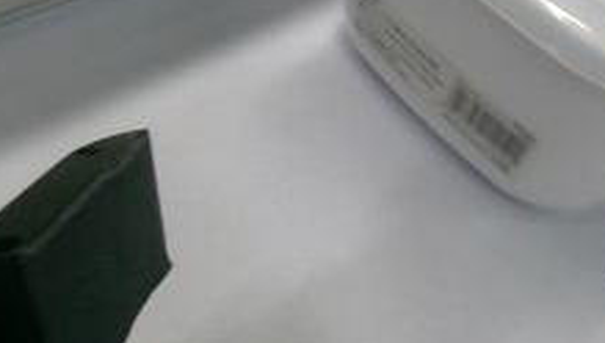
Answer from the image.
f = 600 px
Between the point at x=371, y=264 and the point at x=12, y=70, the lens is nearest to the point at x=371, y=264.
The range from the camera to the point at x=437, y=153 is 179 mm.
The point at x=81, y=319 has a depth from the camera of 79 mm.
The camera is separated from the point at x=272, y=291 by 149 mm.
